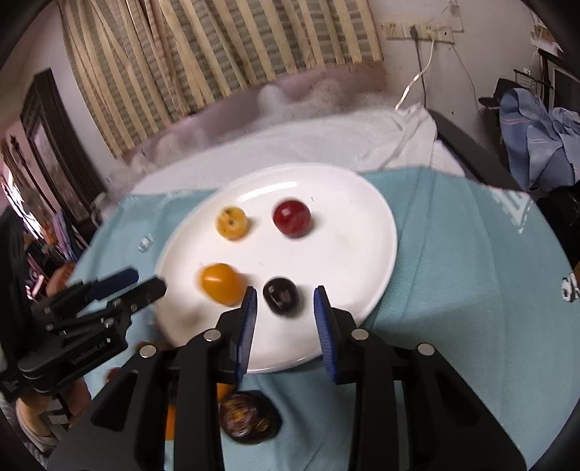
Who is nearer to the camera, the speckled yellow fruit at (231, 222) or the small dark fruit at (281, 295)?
small dark fruit
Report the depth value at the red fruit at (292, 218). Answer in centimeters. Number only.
21.7
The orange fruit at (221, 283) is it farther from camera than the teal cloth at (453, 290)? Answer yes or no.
Yes
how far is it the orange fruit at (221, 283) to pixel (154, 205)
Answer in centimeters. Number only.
36.6
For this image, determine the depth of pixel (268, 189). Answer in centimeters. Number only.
29.8
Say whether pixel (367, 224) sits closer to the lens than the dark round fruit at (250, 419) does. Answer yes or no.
No
